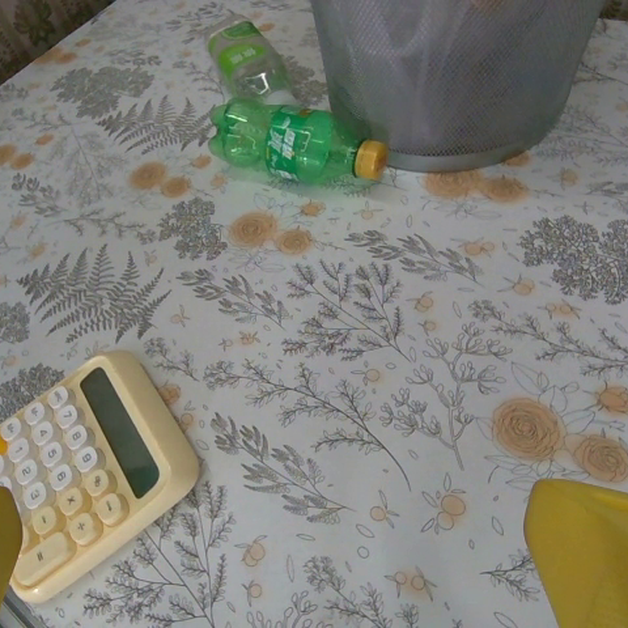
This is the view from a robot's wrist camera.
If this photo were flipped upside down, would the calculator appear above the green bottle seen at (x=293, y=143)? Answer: yes
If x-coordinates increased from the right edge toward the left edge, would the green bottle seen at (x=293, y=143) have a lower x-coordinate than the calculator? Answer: yes
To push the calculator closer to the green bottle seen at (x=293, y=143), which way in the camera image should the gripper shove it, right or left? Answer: right
